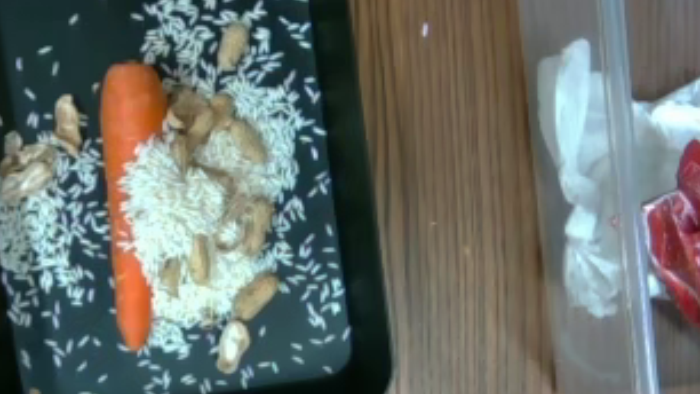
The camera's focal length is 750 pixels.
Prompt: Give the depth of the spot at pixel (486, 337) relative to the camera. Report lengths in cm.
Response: 39.1

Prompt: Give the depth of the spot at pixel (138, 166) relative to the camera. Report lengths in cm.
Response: 32.3

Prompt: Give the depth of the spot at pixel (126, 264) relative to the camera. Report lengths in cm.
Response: 33.0

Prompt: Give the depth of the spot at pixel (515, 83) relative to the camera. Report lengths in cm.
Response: 39.2

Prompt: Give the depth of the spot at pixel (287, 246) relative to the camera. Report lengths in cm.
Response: 36.6

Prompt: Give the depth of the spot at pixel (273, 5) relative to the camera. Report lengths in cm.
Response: 36.2

